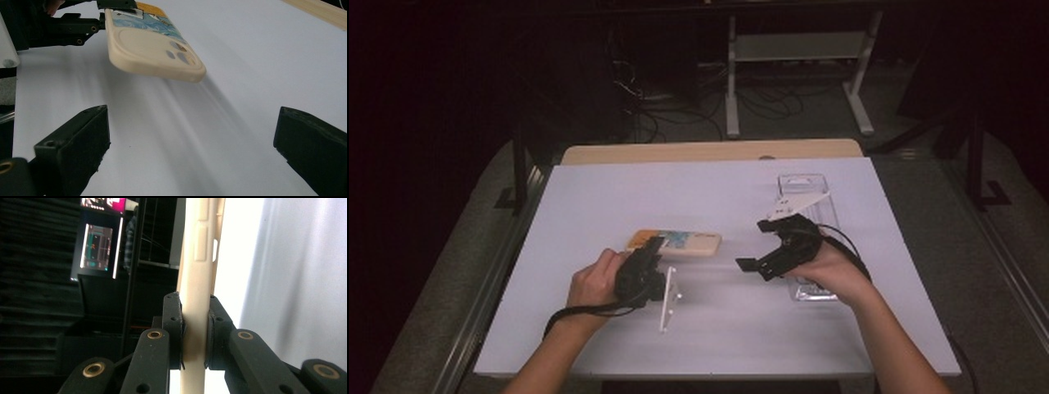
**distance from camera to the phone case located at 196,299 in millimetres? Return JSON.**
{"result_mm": 77}

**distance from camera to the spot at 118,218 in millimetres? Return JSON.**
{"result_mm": 1727}

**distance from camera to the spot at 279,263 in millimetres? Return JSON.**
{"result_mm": 170}

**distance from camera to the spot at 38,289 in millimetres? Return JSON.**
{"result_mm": 2017}

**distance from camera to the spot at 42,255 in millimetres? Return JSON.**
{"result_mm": 2006}

